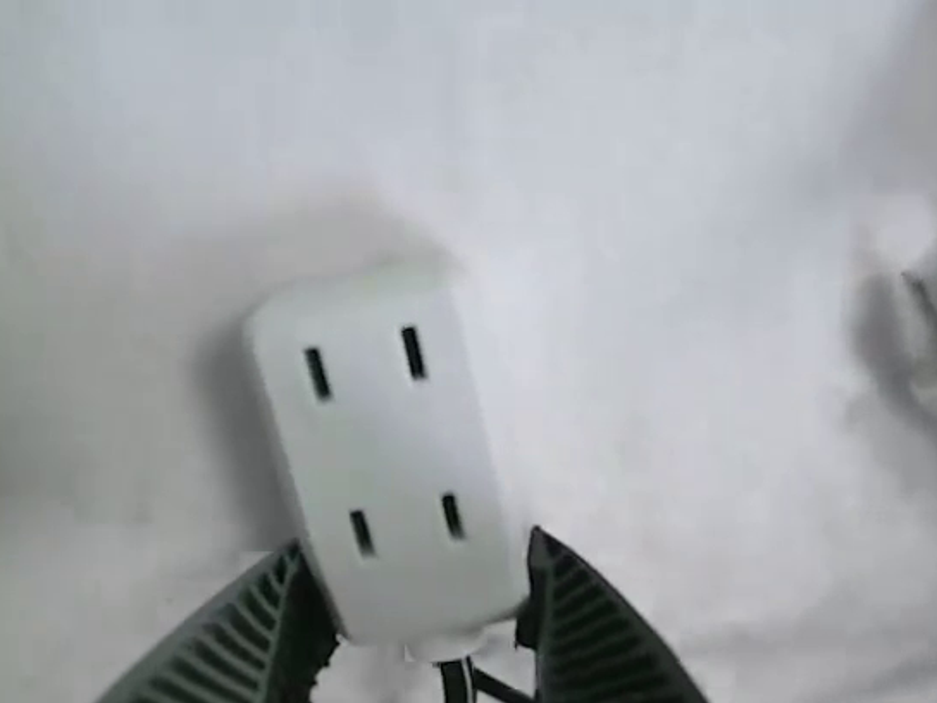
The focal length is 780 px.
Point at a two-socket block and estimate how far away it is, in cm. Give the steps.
Position in the image: (372, 455)
Edges: (291, 499), (487, 436)
Size in pixels = sqrt((487 - 291)^2 + (499 - 436)^2) = 206 px
Physical size ≈ 2.7 cm
Depth = focal length * physical size / size in pixels = 780 * 2.7 / 206 = 10.2 cm
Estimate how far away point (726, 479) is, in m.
0.111
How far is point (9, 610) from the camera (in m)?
0.121
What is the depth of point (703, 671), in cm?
12.5
